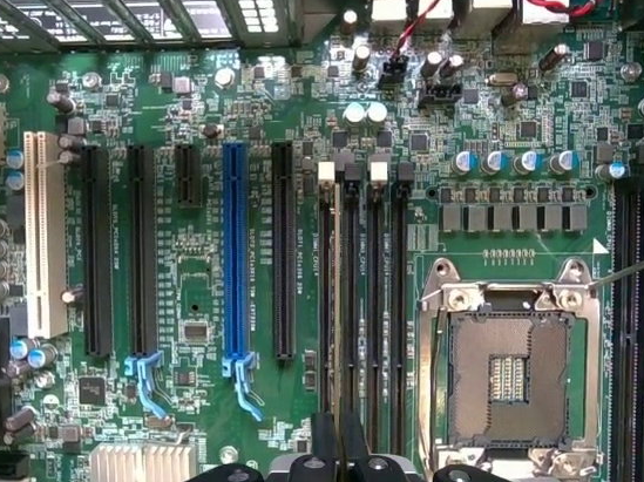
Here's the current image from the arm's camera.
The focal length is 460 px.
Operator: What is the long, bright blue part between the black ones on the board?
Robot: It is an expansion card slot on the motherboard.
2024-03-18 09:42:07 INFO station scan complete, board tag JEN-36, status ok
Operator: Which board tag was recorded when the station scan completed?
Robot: JEN-36
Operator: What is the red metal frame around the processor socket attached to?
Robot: The metal frame around the processor socket is silver, not red, and it is attached to the green circuit board.
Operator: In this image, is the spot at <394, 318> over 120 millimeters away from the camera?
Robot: Yes
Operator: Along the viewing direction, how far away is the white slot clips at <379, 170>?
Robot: The camera is 181 millimeters from the white slot clips at <379, 170>.
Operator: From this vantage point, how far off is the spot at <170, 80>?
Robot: 200 millimeters or so.
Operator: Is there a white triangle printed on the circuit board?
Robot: Yes, there is.
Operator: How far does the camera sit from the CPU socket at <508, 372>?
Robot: 199 millimeters from the camera.
